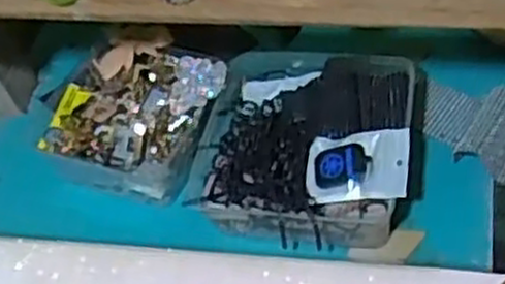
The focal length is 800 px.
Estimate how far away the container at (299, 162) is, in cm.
79.2
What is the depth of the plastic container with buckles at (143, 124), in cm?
83.0
